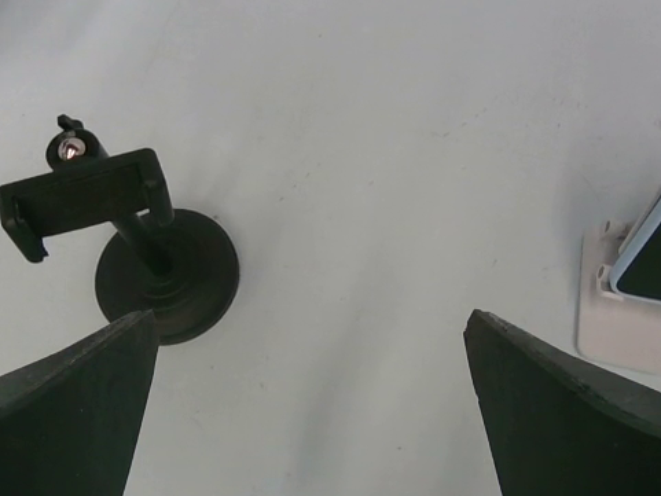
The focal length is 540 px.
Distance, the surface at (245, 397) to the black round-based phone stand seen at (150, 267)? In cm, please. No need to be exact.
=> Approx. 12 cm.
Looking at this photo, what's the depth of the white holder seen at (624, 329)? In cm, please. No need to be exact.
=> Approx. 40 cm.
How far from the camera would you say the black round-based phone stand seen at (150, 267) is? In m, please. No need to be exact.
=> Approx. 0.39 m.
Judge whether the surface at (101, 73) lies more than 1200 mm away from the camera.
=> No.
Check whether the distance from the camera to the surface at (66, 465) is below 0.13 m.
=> Yes.
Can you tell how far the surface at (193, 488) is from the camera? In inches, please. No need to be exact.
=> Approx. 14 in.
